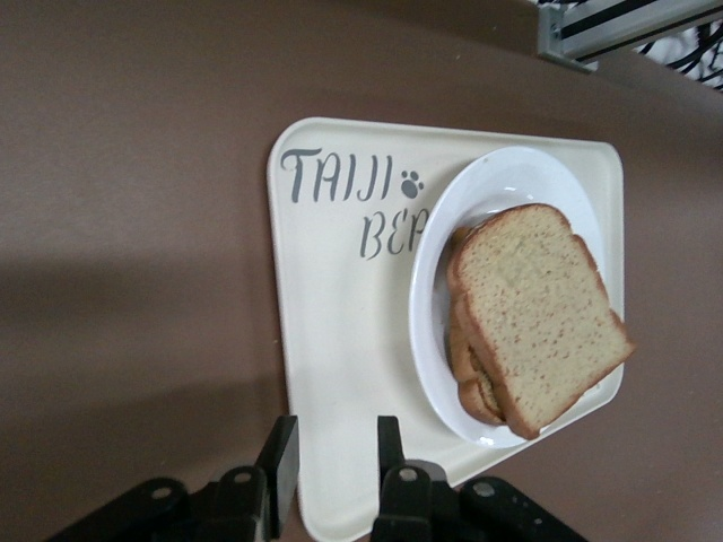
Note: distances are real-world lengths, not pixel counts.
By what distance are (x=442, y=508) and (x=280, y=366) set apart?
165 millimetres

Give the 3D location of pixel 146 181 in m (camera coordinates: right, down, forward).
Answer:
(-0.108, -0.047, 0.214)

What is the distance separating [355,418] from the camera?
0.950 feet

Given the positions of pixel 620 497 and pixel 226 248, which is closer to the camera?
pixel 226 248

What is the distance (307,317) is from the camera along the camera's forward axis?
26.7cm

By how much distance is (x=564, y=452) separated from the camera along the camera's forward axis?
42.9 centimetres

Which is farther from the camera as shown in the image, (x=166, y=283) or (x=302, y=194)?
(x=302, y=194)

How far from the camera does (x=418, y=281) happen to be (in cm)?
27.5

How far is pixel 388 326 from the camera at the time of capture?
0.991 ft

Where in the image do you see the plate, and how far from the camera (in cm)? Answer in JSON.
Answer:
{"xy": [497, 182], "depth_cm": 31.6}

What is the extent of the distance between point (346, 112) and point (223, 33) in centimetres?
8.2

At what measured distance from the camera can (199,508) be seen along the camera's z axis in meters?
0.111

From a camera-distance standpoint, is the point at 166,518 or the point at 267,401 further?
the point at 267,401

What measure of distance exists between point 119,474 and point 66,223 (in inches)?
4.90

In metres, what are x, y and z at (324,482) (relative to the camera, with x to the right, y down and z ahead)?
(-0.026, 0.132, 0.278)

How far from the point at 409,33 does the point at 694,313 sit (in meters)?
0.553

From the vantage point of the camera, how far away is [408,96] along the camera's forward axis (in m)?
0.301

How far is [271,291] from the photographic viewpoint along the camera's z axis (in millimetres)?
253
